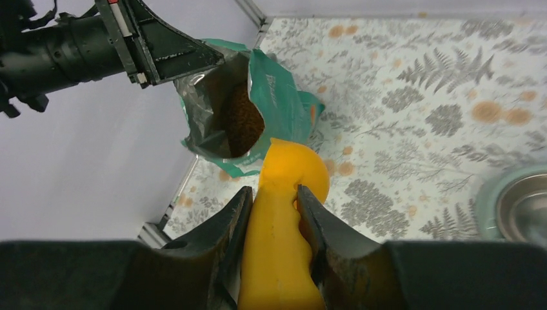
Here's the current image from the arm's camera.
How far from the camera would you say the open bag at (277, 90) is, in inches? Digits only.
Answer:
13.3
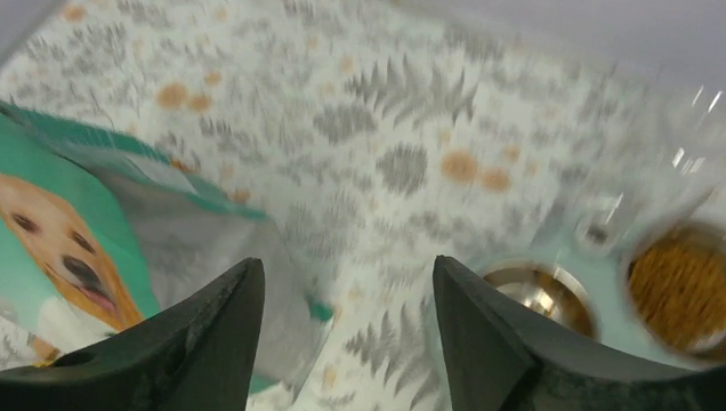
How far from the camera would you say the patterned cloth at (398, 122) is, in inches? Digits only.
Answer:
22.2
